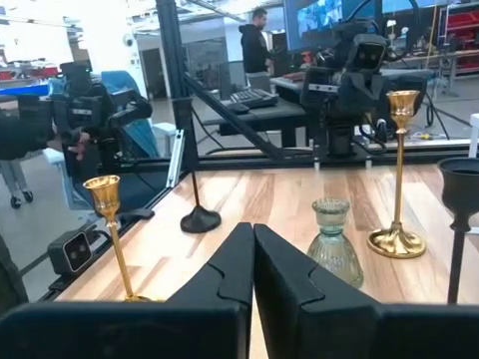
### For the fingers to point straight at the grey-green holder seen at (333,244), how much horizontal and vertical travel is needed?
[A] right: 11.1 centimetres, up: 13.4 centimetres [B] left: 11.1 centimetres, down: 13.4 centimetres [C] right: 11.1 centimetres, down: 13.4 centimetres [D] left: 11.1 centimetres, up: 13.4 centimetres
C

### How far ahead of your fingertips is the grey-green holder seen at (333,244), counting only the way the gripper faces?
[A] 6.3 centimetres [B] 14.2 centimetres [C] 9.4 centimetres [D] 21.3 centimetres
D

